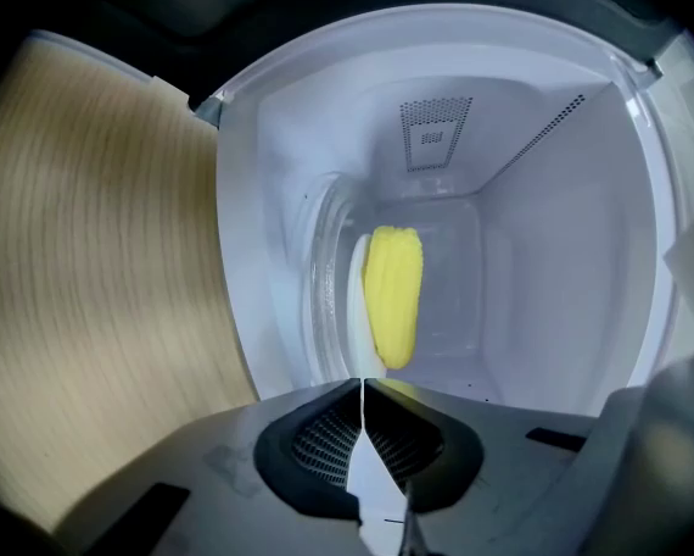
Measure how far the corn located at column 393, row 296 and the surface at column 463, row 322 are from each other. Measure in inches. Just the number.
8.3
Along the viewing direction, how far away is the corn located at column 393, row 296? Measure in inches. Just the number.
5.4
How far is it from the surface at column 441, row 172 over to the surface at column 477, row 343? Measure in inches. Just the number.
10.9
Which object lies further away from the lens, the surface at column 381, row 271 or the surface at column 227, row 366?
surface at column 381, row 271
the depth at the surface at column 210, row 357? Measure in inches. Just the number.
3.0
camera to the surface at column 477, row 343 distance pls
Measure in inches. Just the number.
10.3
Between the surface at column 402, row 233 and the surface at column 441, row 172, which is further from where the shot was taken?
surface at column 441, row 172
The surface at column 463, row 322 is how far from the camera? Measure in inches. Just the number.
10.5
